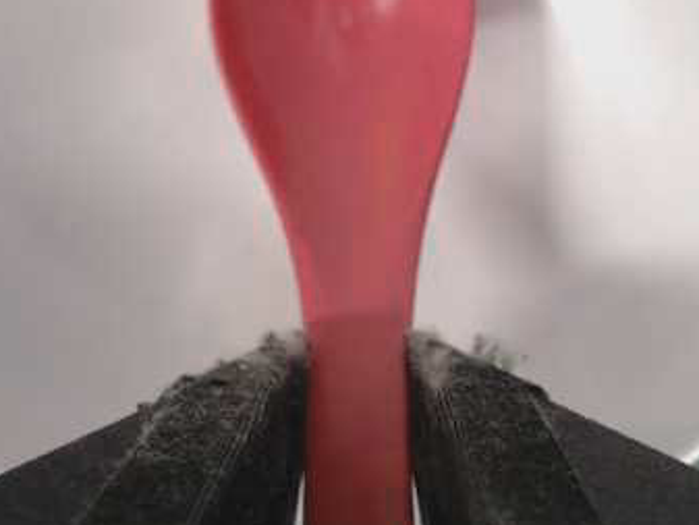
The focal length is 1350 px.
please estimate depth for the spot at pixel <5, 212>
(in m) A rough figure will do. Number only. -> 0.20
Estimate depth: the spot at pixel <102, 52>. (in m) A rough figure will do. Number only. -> 0.20
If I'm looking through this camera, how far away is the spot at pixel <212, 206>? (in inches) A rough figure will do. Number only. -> 8
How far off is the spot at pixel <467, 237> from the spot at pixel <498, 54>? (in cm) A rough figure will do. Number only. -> 3
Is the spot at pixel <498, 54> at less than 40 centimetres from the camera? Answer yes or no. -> Yes
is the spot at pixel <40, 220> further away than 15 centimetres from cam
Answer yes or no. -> Yes
